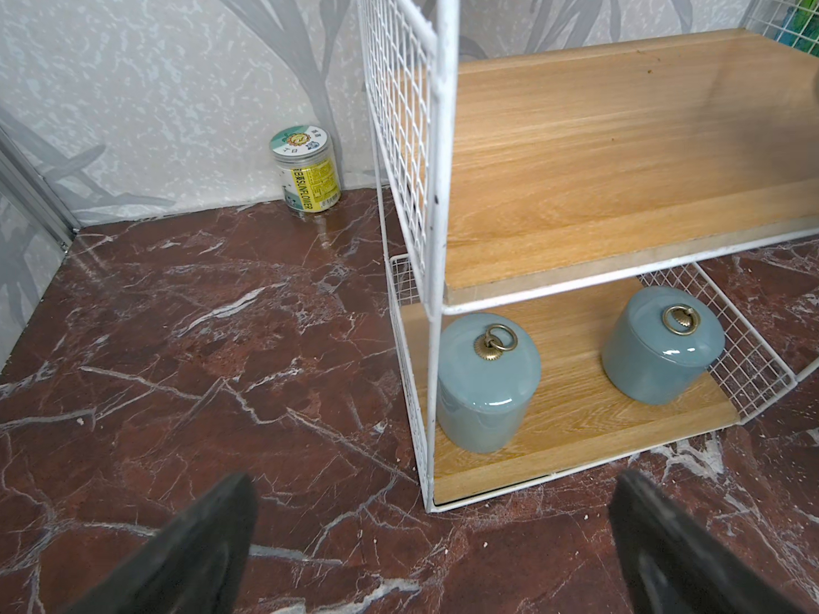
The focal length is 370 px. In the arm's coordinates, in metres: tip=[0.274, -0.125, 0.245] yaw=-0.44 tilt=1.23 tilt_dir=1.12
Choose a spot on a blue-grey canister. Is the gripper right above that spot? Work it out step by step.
Blue-grey canister: pixel (669, 339)
Where the gripper would land: (422, 600)
Error right in the image ~ 0.193 m
Error up in the image ~ 0.144 m
Image right, in the arm's axes = (cos(yaw), sin(yaw)) = (cos(-0.44), sin(-0.44)) = (0.905, -0.426)
Image up, in the arm's axes = (-sin(yaw), cos(yaw)) = (0.426, 0.905)
Move = error right * image right + error up * image up = 0.193 * (0.905, -0.426) + 0.144 * (0.426, 0.905) = (0.236, 0.048) m
New position = tip + move = (0.274, -0.125) + (0.236, 0.048) = (0.510, -0.077) m
Length of the move = sqrt(0.236**2 + 0.048**2) = 0.241 m
Lined up (within 0.02 m)? 0.241 >= 0.02, so no
